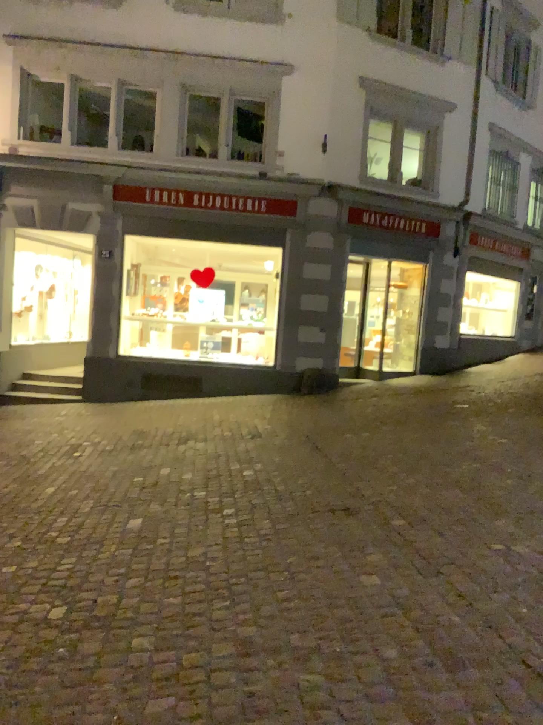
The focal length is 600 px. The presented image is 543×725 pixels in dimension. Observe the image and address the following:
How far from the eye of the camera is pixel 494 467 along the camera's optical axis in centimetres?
496

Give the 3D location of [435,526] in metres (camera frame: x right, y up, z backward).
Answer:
(1.00, -1.04, -3.65)

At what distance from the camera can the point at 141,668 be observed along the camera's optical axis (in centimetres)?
228

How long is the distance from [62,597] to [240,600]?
87 cm

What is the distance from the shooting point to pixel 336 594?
2.81m

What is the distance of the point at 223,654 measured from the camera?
2344mm

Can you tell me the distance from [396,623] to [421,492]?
1.94m

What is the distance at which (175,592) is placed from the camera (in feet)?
9.55

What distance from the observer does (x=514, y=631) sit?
2.41 m

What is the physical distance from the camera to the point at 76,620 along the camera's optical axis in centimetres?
268

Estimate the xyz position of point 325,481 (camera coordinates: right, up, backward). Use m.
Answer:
(0.43, -1.00, -4.77)

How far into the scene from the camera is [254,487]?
4.66 metres

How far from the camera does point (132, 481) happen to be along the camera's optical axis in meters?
4.82

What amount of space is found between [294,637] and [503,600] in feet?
3.17

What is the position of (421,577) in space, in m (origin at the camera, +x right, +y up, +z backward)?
(0.74, -1.09, -2.94)
